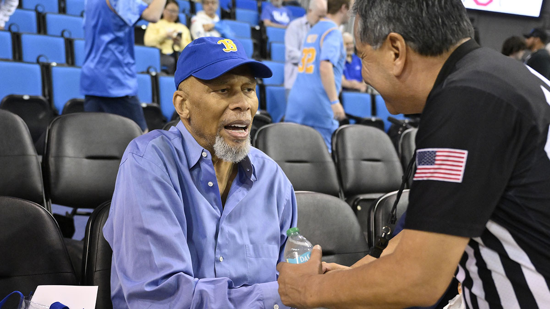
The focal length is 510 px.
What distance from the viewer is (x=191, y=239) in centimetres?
163

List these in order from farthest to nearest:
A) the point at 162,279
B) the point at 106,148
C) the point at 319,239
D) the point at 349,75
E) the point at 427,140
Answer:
1. the point at 349,75
2. the point at 106,148
3. the point at 319,239
4. the point at 162,279
5. the point at 427,140

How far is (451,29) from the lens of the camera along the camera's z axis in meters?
1.12

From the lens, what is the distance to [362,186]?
11.7 feet

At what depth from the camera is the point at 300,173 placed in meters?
3.29

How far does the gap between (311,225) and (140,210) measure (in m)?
0.91

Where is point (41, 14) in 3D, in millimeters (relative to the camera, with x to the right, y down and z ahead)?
(-3106, -1863, 6828)

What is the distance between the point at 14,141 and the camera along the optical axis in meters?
2.57

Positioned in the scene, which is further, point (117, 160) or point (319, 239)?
point (117, 160)

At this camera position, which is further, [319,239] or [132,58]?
[132,58]

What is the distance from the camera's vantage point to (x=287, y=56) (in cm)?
616

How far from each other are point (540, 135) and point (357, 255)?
1385mm

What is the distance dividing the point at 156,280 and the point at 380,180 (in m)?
2.46

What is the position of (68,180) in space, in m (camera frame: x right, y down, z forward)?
(-1.12, 0.14, 2.79)

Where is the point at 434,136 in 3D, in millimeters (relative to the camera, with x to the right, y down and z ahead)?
(315, -35, 1015)

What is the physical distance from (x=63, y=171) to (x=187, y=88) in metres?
1.33

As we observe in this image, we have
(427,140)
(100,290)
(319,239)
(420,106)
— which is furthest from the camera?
(319,239)

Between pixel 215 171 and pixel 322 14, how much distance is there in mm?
3329

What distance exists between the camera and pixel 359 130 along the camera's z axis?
367cm

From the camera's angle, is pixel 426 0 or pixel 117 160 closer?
pixel 426 0

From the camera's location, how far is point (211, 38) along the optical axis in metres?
1.81

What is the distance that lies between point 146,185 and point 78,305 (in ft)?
1.33

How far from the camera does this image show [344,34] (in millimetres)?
7844
